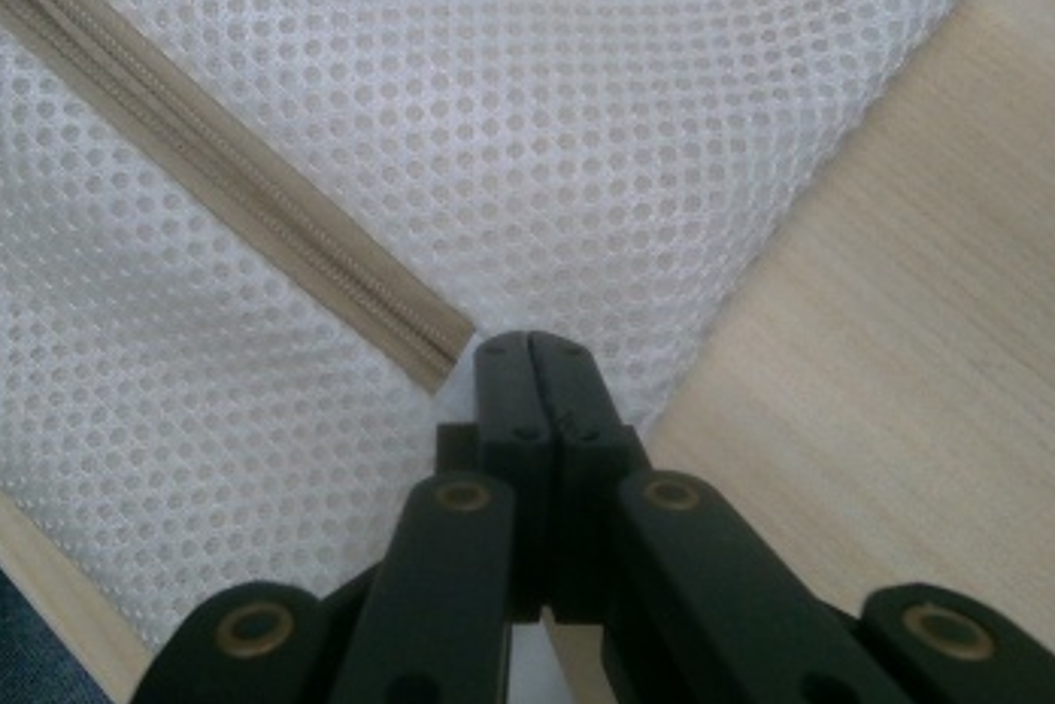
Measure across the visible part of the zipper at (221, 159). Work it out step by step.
Real size ~ 1.5 cm
Opposite edges: (193, 193), (247, 131)
Size in pixels = sqrt((247 - 193)**2 + (193 - 131)**2) = 82 px
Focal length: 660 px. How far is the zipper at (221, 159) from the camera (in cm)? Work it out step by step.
Distance from the camera = focal length * real size / size in pixels = 660 * 1.5 / 82 = 12.1 cm
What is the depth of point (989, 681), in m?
0.048
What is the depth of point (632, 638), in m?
0.065
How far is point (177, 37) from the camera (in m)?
0.121
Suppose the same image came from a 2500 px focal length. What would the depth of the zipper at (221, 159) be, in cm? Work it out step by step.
Distance from the camera = focal length * real size / size in pixels = 2500 * 1.5 / 82 = 45.7 cm
